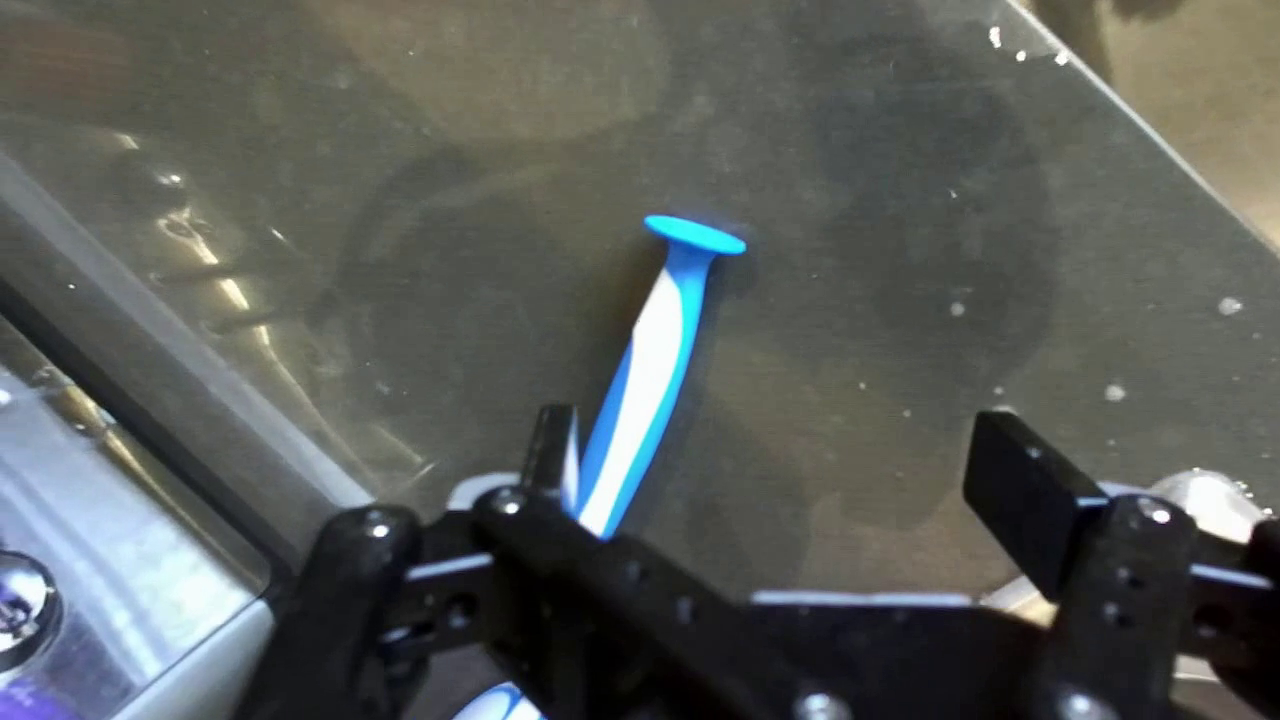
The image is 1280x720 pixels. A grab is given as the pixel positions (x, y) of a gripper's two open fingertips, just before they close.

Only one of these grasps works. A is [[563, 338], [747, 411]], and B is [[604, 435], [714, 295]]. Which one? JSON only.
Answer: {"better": "A", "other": "too_narrow"}

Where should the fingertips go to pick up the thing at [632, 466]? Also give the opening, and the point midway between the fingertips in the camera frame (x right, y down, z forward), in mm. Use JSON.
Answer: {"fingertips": [[599, 336], [718, 389]], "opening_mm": 42, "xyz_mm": [6, 1, 236]}

